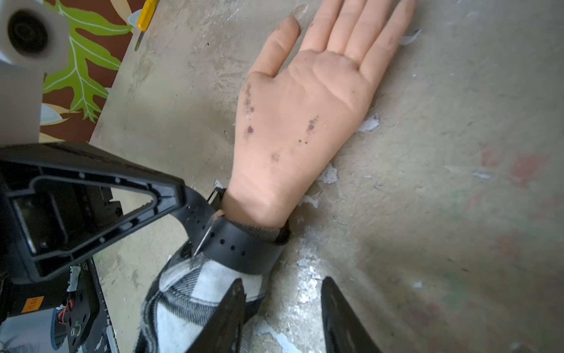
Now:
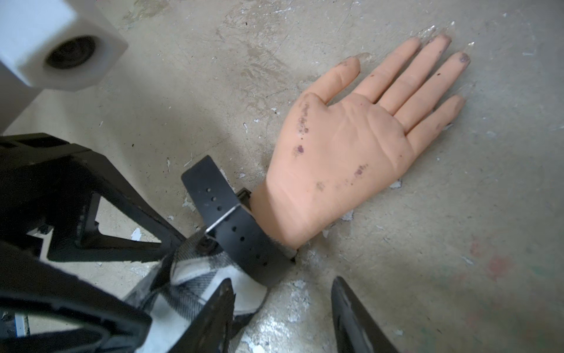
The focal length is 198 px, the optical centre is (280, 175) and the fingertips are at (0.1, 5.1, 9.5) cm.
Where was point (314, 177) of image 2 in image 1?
[268, 150]
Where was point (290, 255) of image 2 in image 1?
[270, 236]
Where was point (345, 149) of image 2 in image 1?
[294, 111]
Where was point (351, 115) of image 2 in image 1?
[295, 74]
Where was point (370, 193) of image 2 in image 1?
[334, 144]
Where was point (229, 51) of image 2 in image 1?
[201, 74]
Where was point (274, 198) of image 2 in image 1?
[238, 186]
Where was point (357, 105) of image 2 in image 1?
[301, 61]
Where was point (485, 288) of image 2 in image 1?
[515, 201]
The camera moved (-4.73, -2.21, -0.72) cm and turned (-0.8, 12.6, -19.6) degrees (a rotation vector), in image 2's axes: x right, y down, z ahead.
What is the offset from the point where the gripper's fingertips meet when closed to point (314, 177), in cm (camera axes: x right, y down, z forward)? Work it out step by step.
Match in image 1: (268, 150)
Lens distortion: small
Corrected for the turn = (268, 150) rotated by (0.8, -12.6, 19.6) degrees = (234, 136)
Disparity in x = 234 - 314 = -80 px
Pixels from centre = 234 - 280 = -46 px
Depth = (focal length * move right - pixels from centre * move ahead) / disparity = (198 * (-4.73) - (-46) * (-0.72)) / (-80) = (-936.54 - 33.12) / (-80) = -969.66 / (-80) = 12.1 cm
Right of the camera = (x - centre x) * depth / focal length = (314 - 280) * 12.1 / 198 = 2.1 cm
Down from the camera = (y - centre y) * depth / focal length = (177 - 175) * 12.1 / 198 = 0.1 cm
Offset = (right, down, depth) - fingertips = (2.1, 0.1, 12.1) - (0.1, 5.1, 9.5) = (2.0, -5.0, 2.6) cm
If I closed now, would that point be between the fingertips? no
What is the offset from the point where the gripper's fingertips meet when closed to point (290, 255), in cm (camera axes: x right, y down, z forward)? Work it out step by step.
Match in image 1: (270, 236)
Lens distortion: small
Corrected for the turn = (270, 236) rotated by (0.8, -12.6, 19.6) degrees = (205, 221)
Disparity in x = 205 - 290 = -85 px
Pixels from centre = 205 - 280 = -75 px
Depth = (focal length * move right - pixels from centre * move ahead) / disparity = (198 * (-4.73) - (-75) * (-0.72)) / (-85) = (-936.54 - 54) / (-85) = -990.54 / (-85) = 11.7 cm
Right of the camera: about 0.6 cm
Down from the camera: about 4.4 cm
Offset = (right, down, depth) - fingertips = (0.6, 4.4, 11.7) - (0.1, 5.1, 9.5) = (0.5, -0.7, 2.2) cm
If I closed now, would that point be between the fingertips? no
